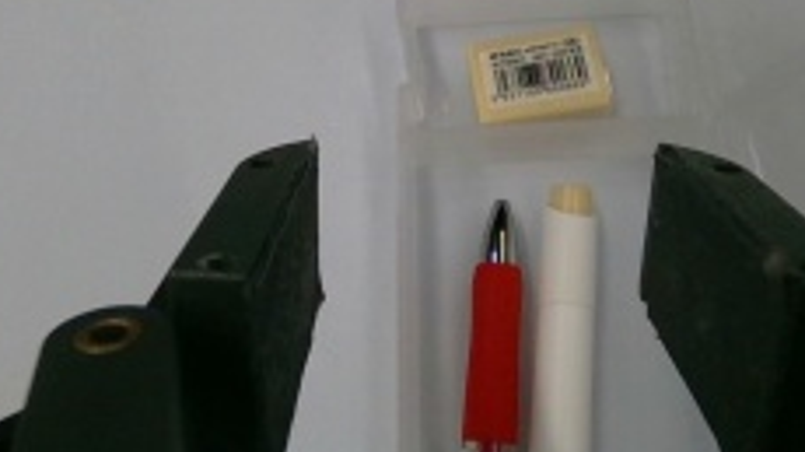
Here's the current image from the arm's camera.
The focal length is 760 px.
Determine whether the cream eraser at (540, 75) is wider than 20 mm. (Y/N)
Y

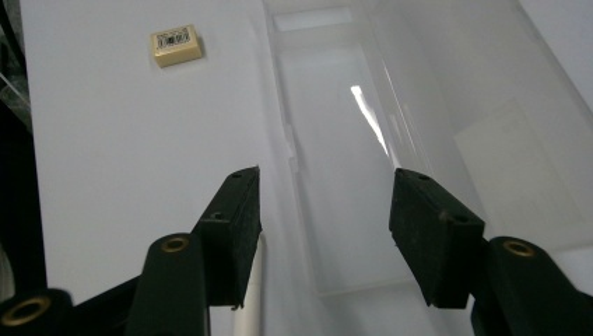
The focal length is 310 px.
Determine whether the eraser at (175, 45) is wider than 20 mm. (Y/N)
Y

